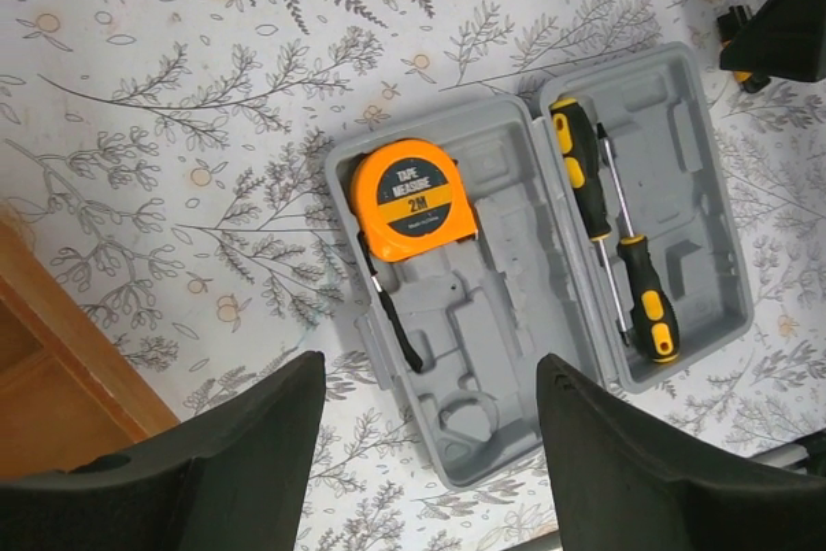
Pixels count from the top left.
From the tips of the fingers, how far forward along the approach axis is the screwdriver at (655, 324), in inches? 4.7 in
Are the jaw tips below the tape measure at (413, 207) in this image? yes
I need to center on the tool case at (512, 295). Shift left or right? right
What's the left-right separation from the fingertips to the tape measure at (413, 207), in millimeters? 10 mm to the left
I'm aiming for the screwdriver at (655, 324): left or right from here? right
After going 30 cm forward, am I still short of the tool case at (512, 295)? no
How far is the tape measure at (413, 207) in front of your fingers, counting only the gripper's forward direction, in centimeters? 12.9 cm
